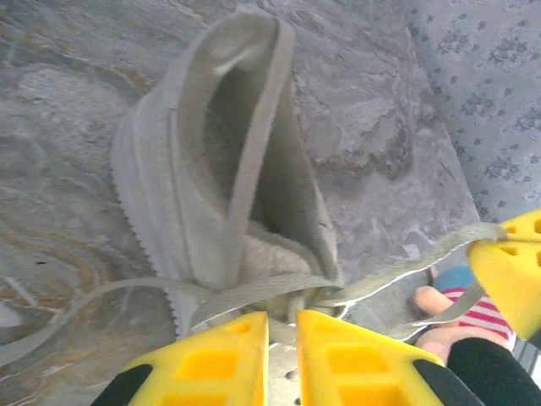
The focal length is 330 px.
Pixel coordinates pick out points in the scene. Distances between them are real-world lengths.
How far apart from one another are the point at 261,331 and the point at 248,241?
0.048m

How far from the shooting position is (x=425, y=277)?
14.78 inches

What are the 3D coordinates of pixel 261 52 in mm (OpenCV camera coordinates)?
(-5, -62, 137)

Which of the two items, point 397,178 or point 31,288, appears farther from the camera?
point 397,178

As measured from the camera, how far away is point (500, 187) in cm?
56.3

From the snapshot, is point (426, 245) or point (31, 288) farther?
point (426, 245)

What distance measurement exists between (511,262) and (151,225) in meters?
0.162

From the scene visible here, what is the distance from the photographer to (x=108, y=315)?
0.562 feet

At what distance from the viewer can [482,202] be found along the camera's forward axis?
1.927 feet

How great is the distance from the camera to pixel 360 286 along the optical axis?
4.68 inches

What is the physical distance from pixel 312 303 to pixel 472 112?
58.7 centimetres

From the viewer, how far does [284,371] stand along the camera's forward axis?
0.132 m

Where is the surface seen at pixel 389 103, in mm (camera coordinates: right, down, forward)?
(148, -129, 426)

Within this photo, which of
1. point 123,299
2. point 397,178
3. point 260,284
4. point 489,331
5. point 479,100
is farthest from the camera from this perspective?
point 479,100

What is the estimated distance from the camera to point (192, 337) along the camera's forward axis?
74 mm

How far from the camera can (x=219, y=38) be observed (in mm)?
121

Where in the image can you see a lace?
(263, 292)

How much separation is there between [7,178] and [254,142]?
12.7 centimetres

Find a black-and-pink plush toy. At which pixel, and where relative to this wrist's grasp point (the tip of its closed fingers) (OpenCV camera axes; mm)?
[483, 316], offset (196, 72, 217)
